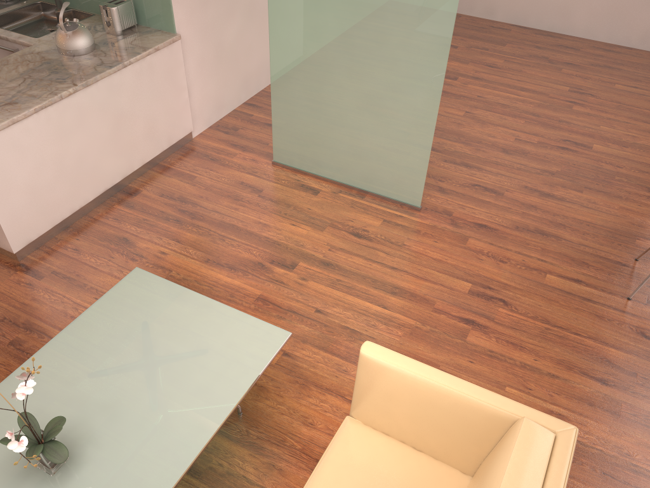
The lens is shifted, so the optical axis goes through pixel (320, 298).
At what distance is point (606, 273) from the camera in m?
3.85

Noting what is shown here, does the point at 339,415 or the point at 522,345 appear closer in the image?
the point at 339,415

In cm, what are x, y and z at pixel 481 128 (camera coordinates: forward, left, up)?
(526, -151, 160)

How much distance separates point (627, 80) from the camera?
6129 mm

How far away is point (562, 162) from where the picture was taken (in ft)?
16.0

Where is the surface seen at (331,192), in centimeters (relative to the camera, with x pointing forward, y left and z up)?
(443, -8, 83)

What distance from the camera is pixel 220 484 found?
2.68m

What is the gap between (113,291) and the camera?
2.79 metres

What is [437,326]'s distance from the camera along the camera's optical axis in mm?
3449

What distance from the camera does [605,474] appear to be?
2.77m

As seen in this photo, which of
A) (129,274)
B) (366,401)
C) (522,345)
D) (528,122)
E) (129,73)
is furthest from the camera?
(528,122)

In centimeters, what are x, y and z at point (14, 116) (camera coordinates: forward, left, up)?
(332, 182, 108)

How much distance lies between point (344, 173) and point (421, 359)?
1.82 metres

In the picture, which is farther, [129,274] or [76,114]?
[76,114]

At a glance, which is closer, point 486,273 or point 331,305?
point 331,305

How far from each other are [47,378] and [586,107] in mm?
5504

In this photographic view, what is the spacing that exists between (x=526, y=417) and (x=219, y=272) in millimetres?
2309

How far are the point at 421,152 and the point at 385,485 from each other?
2531 millimetres

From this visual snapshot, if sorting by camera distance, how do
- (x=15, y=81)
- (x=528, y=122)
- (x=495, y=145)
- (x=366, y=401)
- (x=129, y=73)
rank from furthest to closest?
1. (x=528, y=122)
2. (x=495, y=145)
3. (x=129, y=73)
4. (x=15, y=81)
5. (x=366, y=401)

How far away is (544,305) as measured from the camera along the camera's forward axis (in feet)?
11.8

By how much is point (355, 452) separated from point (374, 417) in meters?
0.17

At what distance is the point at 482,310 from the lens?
3.56 m

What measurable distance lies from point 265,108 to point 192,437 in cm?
399
